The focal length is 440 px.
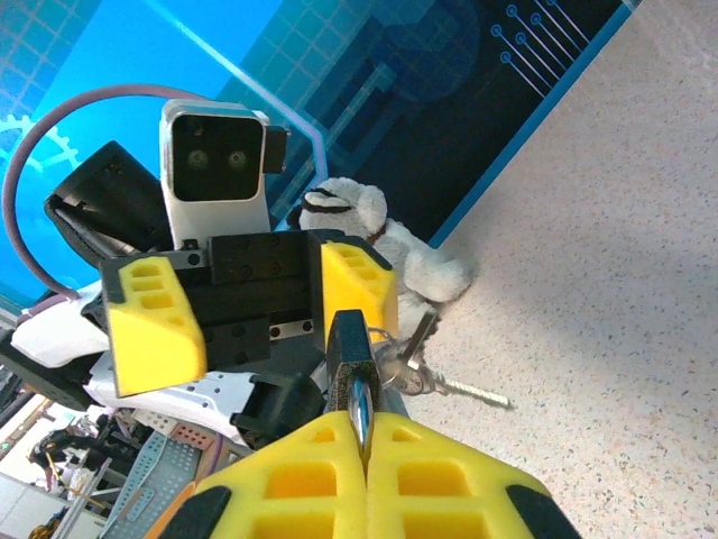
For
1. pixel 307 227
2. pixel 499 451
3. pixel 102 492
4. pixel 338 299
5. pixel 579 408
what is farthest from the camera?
pixel 102 492

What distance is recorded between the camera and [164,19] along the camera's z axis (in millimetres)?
624

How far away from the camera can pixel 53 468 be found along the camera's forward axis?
145.52 inches

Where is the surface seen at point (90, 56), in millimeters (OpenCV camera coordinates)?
(-387, -311, 622)

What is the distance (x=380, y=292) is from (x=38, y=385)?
45.1 centimetres

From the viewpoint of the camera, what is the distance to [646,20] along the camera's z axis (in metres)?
0.59

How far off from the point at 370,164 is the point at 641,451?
565mm

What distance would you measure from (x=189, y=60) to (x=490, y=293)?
54.4cm

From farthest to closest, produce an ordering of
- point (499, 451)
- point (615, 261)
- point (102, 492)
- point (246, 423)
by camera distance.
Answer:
point (102, 492), point (246, 423), point (615, 261), point (499, 451)

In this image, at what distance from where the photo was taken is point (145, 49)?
63.0 centimetres

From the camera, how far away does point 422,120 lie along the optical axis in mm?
720

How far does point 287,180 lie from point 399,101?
0.22 metres

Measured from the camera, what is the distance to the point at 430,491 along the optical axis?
0.07 metres

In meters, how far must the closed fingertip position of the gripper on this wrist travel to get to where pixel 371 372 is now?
0.01

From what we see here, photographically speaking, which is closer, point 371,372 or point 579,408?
point 371,372

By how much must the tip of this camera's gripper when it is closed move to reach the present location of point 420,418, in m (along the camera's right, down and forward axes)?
(0.063, 0.120, 0.379)

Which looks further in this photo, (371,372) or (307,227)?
(307,227)

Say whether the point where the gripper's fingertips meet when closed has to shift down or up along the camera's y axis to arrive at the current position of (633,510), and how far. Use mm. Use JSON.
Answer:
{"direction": "down", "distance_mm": 103}

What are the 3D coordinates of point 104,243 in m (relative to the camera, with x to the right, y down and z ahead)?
(-0.151, -0.018, 0.258)

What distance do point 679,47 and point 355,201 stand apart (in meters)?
0.41

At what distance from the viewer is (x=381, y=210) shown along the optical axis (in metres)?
0.56

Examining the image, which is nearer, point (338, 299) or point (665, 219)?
point (338, 299)

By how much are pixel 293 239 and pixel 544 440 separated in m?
0.25

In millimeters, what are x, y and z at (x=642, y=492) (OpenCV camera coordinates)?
(165, 128, 255)

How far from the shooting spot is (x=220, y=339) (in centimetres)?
21.7

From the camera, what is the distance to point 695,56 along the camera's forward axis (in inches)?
18.09

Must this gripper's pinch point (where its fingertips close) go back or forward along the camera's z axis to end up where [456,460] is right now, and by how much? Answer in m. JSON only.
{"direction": "back", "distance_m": 0.022}
